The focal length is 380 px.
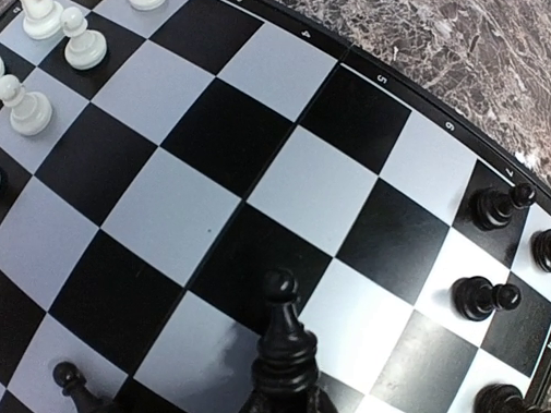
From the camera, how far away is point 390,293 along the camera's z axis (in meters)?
0.11

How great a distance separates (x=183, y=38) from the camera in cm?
12.5

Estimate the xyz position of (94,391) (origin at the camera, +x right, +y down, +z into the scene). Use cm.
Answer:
(-5.4, 5.5, 9.3)

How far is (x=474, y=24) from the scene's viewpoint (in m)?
0.17

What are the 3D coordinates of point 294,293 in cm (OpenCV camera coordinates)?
(0.5, 2.1, 9.0)

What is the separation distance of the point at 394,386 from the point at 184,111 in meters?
0.11

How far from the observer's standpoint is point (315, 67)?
0.13 m

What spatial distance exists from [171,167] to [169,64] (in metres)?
0.04

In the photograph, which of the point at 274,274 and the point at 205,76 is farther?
the point at 205,76

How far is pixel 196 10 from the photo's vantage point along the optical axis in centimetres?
12.9

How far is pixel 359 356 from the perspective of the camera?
10.6cm

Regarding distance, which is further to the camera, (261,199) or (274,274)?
(261,199)

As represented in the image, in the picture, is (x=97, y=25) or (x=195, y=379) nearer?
(x=195, y=379)

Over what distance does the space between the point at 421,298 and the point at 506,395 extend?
4.9 cm

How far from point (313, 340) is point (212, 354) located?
0.03 meters

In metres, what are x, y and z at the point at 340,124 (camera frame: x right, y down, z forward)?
(0.022, -0.028, 0.124)

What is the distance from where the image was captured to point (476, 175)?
12.7 centimetres

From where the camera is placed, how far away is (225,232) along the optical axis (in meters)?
0.11

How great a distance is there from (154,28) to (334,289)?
0.368ft

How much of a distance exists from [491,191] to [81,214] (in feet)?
0.46

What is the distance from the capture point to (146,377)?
97mm
